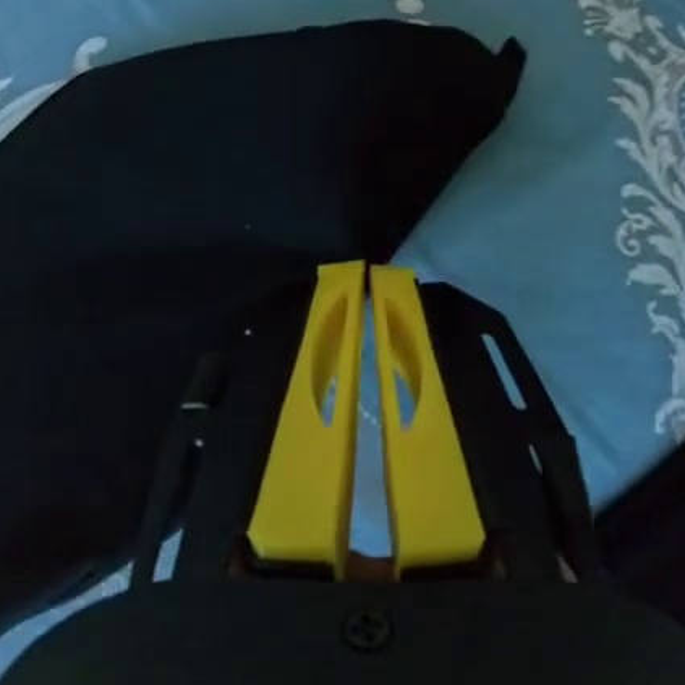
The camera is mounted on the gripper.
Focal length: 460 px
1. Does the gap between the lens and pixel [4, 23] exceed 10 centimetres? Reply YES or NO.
YES
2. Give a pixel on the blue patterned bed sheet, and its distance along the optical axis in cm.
[621, 143], 33.4 centimetres
